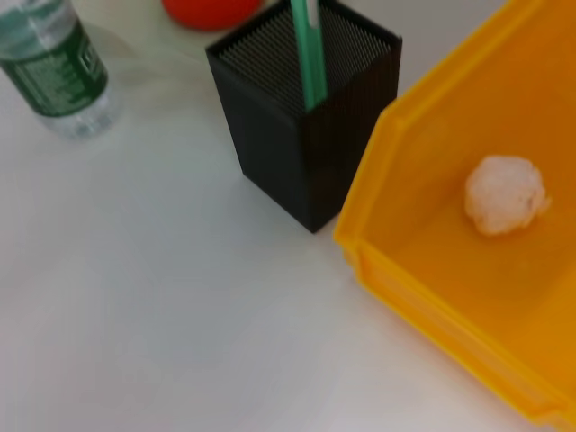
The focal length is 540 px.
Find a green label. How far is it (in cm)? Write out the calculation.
Location: (60, 81)
Edges: (21, 94), (98, 56)
Size in pixels = √((98 - 21)² + (94 - 56)²) = 86 px
Actual size ≈ 5.4 cm
Depth = focal length × actual size / size in pixels = 540 × 5.4 / 86 = 33.9 cm
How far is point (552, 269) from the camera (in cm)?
30.7
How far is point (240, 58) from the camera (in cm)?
29.5
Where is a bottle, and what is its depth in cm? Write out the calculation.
Location: (50, 60)
Edges: (15, 84), (91, 44)
Size in pixels = √((91 - 15)² + (84 - 44)²) = 86 px
Actual size ≈ 5.3 cm
Depth = focal length × actual size / size in pixels = 540 × 5.3 / 86 = 33.3 cm
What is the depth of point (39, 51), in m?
0.330
